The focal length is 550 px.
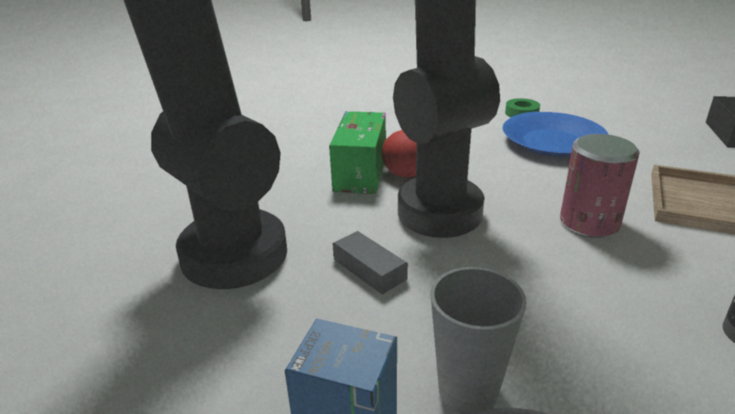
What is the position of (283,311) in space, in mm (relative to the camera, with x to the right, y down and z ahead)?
(-88, 110, 579)

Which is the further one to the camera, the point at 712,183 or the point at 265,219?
the point at 712,183

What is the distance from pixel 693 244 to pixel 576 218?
14.0 cm

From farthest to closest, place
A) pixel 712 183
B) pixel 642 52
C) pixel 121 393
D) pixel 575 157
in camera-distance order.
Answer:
pixel 642 52
pixel 712 183
pixel 575 157
pixel 121 393

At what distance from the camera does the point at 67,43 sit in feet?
5.115

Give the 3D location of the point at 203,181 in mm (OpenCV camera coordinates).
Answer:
(-159, -25, 532)

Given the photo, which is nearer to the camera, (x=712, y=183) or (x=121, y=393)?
(x=121, y=393)

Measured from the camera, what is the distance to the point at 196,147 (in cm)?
53.1

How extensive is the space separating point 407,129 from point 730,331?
388 millimetres

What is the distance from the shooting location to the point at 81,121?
3.438 ft

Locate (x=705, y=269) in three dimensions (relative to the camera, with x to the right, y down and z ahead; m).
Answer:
(0.381, 0.071, 0.621)

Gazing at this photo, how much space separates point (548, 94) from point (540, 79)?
9.7cm

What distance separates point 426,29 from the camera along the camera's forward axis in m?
0.590

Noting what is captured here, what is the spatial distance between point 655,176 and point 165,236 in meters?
0.675

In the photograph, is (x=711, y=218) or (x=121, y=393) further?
(x=711, y=218)

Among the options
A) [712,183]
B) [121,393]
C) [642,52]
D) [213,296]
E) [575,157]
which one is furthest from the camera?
[642,52]

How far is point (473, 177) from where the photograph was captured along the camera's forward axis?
82.2 centimetres

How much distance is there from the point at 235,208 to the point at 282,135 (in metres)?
0.417

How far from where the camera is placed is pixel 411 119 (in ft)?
2.097

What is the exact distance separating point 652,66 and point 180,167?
1118 millimetres

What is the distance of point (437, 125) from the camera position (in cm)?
60.2

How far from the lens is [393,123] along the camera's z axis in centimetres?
100.3

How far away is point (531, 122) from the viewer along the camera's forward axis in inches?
37.80
